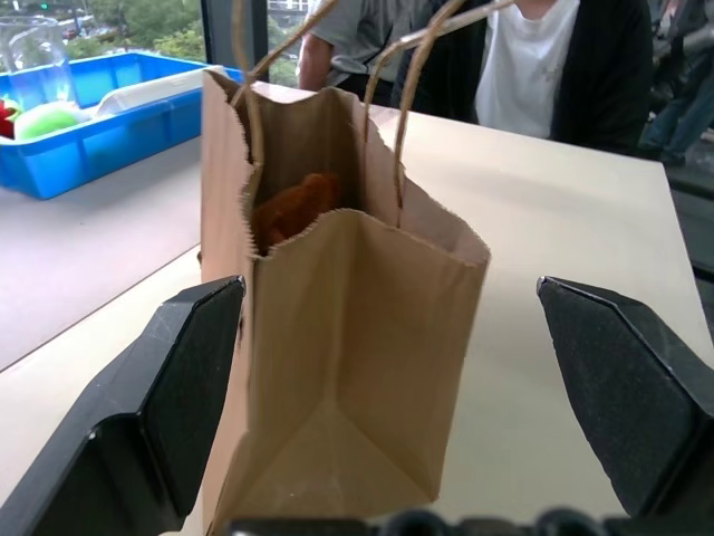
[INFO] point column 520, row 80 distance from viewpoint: 85.4 centimetres
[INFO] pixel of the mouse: Not in this picture
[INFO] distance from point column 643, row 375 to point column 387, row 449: 15.2 centimetres
